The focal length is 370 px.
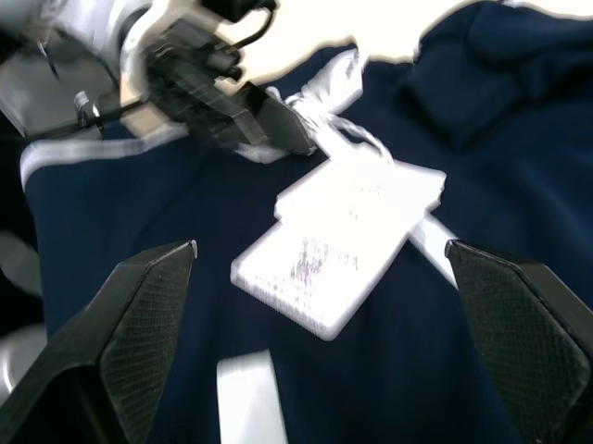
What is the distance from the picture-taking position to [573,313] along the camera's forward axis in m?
0.062

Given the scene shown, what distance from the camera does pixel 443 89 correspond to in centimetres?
24.1

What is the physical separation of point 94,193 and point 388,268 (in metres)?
0.168

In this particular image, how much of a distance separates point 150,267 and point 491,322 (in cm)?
7.5

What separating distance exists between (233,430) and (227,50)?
196 millimetres

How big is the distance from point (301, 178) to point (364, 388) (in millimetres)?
132

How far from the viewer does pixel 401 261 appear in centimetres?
18.1

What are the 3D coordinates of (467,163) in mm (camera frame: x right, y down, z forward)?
(107, -35, 224)

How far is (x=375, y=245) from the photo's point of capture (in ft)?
0.620

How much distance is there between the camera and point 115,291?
0.223ft

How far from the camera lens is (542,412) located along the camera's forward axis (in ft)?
0.209

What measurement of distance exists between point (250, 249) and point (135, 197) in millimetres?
81

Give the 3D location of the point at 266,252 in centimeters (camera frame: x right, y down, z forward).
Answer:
(-1.4, 1.7, 20.2)

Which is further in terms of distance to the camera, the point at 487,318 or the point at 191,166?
the point at 191,166

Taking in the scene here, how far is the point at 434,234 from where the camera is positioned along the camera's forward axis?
188 millimetres

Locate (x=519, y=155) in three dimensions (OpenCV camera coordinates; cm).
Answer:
(13.3, -3.8, 21.3)

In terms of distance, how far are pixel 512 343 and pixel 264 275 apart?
0.436ft

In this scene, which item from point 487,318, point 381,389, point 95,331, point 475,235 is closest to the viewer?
point 95,331

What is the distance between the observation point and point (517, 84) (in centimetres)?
22.8

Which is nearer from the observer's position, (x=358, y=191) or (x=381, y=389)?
(x=381, y=389)

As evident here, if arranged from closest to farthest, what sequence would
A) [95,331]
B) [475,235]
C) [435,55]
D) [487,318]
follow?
1. [95,331]
2. [487,318]
3. [475,235]
4. [435,55]

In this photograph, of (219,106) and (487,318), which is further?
(219,106)

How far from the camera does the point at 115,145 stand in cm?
25.3
